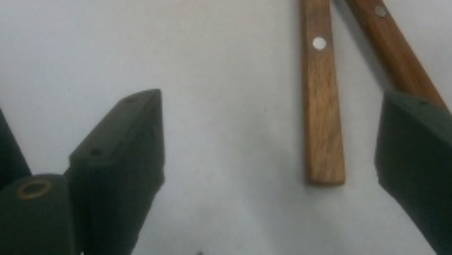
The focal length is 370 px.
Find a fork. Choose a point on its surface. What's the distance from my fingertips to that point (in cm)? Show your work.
Where the fingertips would meet: at (266, 110), depth ≈ 11.2 cm
Fork: at (322, 96), depth ≈ 15.6 cm
Ahead = object depth − fingertip depth = 15.6 − 11.2 = 4.4 cm
Right of the fingertips ≈ 2.8 cm
Down from the fingertips ≈ -0.3 cm
Straight-line distance = √(ahead² + right² + down²) = √(4.4² + 2.8² + (-0.3)²) = 5.2 cm
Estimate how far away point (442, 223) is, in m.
0.073
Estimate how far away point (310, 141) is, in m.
0.152
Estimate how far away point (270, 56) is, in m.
0.174
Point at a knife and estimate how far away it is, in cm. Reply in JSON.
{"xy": [387, 39], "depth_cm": 16.2}
